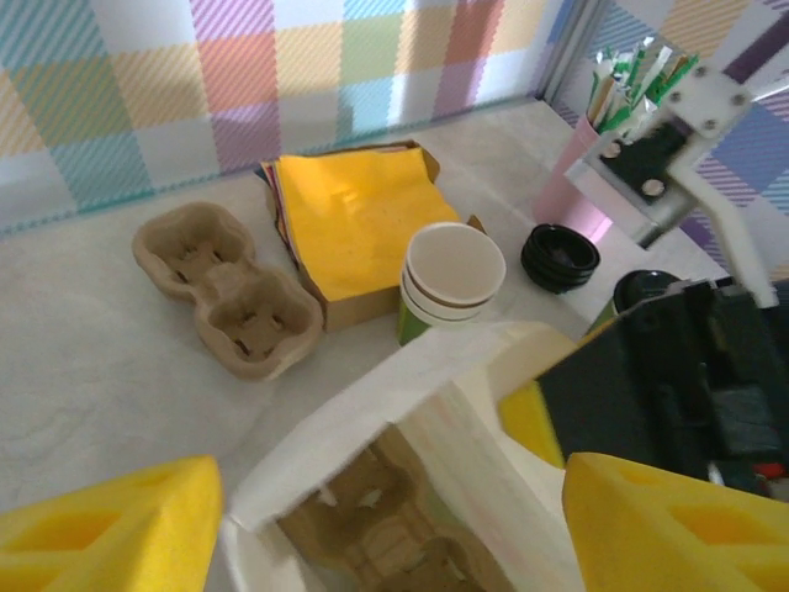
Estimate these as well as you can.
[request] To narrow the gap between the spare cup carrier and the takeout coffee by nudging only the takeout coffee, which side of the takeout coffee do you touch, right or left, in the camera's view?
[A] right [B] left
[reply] A
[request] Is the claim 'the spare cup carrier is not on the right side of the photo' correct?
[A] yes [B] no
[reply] A
